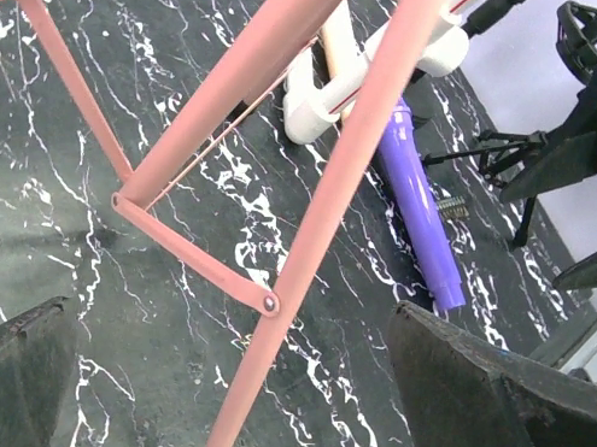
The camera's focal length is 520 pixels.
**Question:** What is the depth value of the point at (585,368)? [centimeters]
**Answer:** 65.7 cm

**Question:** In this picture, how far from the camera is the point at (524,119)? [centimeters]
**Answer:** 79.2 cm

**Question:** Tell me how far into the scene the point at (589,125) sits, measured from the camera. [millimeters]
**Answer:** 406 mm

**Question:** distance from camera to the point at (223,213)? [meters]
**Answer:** 0.403 m

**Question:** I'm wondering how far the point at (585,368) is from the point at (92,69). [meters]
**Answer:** 0.639 m

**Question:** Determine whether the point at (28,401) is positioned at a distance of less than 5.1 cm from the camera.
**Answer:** no

